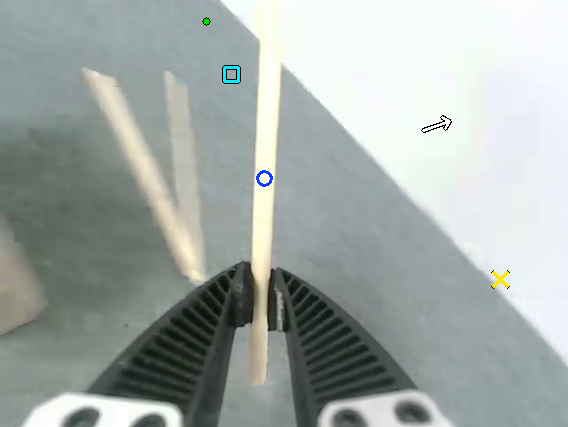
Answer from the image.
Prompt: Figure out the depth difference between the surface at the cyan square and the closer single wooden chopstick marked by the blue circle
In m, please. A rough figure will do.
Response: It's 0.30 m deeper.

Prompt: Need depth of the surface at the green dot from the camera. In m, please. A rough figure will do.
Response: Depth: 0.45 m.

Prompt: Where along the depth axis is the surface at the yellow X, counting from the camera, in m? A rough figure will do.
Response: Estimated at 0.48 m.

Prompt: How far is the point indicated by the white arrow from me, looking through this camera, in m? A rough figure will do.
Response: Maybe 0.43 m.

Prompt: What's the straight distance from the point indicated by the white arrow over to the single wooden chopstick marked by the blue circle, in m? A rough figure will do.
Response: 0.37 m

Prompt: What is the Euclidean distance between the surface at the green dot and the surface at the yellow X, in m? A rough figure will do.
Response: Best guess: 0.45 m.

